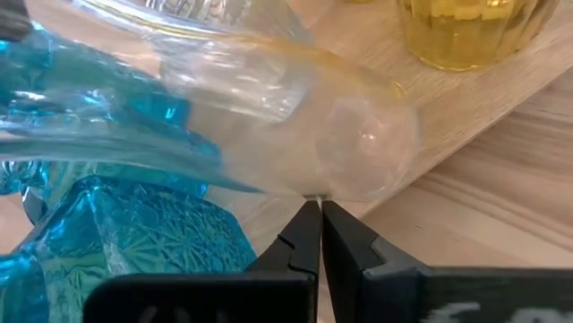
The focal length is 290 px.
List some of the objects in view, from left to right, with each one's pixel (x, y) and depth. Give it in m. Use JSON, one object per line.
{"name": "blue glass bottle", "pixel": [102, 229], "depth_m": 0.104}
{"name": "yellow glass cup", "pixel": [457, 35], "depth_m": 0.113}

